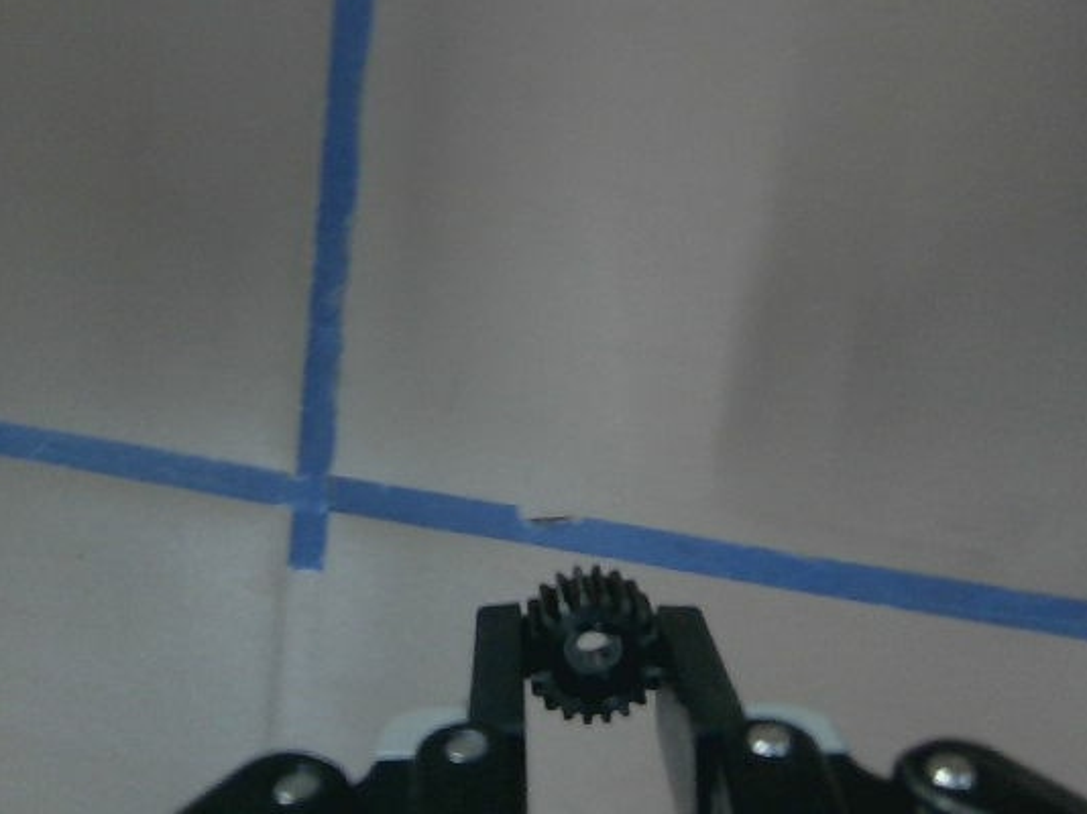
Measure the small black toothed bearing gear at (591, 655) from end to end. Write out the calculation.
Actual size: about 2.2 cm
Opposite edges: (582, 572), (599, 715)
Size in the image = sqrt((599 - 582)^2 + (715 - 572)^2) = 144 px
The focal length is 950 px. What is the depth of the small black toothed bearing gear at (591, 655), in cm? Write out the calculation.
Depth = focal length * actual size / size in the image = 950 * 2.2 / 144 = 14.5 cm
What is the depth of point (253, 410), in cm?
24.9
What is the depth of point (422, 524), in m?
0.248
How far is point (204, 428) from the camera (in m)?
0.252
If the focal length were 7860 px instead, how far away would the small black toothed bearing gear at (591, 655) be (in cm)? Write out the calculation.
Depth = focal length * actual size / size in the image = 7860 * 2.2 / 144 = 120.1 cm
